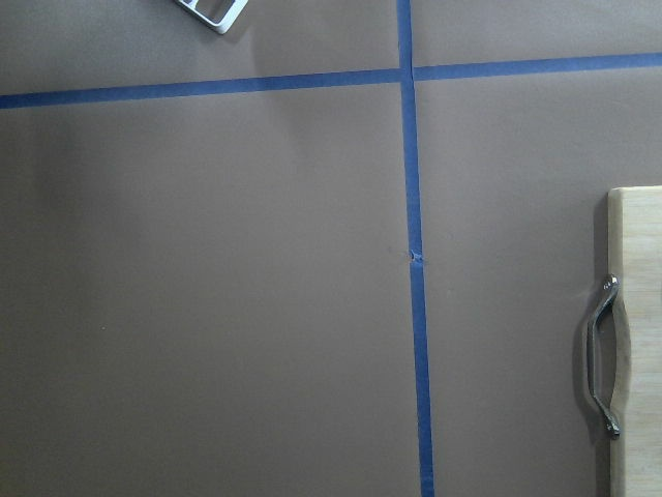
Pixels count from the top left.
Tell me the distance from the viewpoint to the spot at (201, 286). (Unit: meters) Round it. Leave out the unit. 0.36
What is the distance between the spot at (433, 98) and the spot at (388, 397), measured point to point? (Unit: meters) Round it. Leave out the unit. 0.22
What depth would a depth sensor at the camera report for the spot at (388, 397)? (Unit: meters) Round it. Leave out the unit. 0.36
